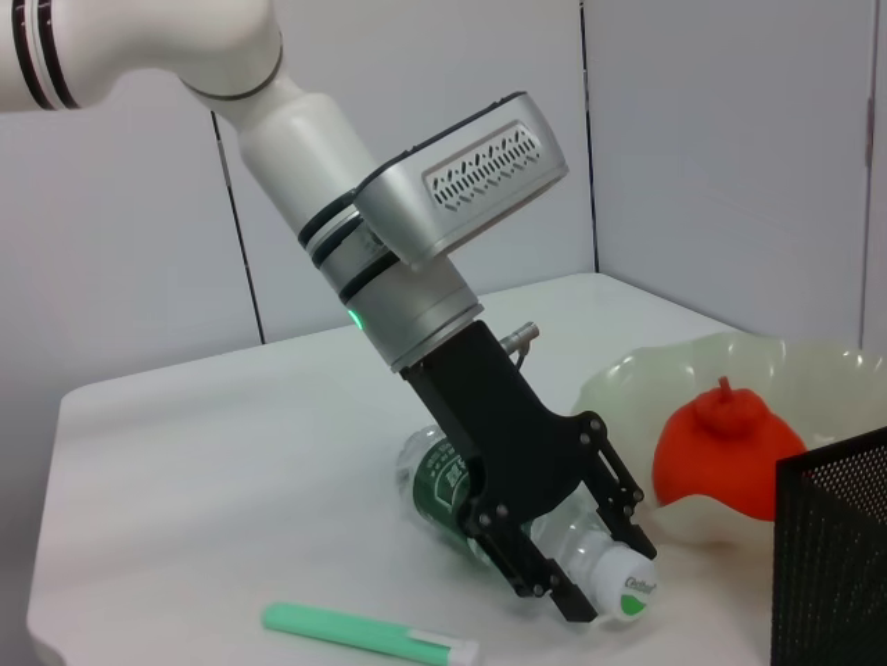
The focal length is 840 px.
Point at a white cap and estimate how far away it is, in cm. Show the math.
Pixel: (624, 576)
Edges: (605, 615), (638, 554)
Span in the image = √((638 − 605)² + (615 − 554)²) = 69 px
Physical span ≈ 3.2 cm
Distance = focal length × physical span / span in the image = 840 × 3.2 / 69 = 39.0 cm
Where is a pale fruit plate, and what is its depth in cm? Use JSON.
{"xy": [823, 387], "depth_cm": 56.5}
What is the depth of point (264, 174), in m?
0.41
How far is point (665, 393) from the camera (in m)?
0.58
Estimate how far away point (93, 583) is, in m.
0.51
